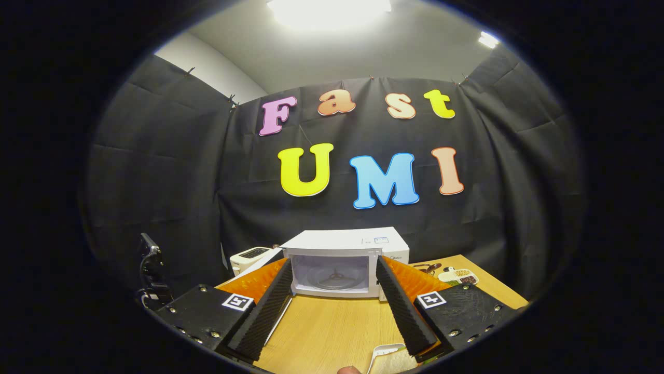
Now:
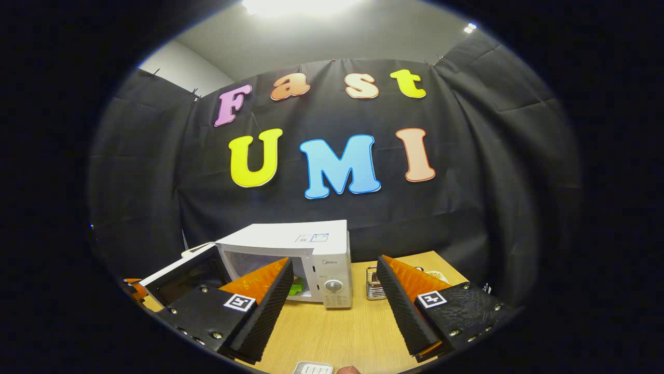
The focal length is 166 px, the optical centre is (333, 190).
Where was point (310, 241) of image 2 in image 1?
[375, 243]
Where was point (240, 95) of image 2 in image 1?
[285, 107]
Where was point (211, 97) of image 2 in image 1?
[252, 106]
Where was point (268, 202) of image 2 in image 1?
[317, 211]
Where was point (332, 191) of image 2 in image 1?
[378, 202]
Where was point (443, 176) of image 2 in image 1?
[470, 189]
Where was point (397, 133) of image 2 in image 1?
[432, 151]
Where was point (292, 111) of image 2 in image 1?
[339, 127]
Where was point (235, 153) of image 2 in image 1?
[286, 163]
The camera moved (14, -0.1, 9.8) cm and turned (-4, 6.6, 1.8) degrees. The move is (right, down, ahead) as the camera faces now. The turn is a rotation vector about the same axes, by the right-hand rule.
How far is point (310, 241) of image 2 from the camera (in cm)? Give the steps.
In image 1: (375, 243)
Lens distortion: too large to triangulate
Depth by eye ≈ 40.8 cm
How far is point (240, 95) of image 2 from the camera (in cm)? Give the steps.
In image 1: (285, 107)
Lens distortion: too large to triangulate
Depth by eye ≈ 78.1 cm
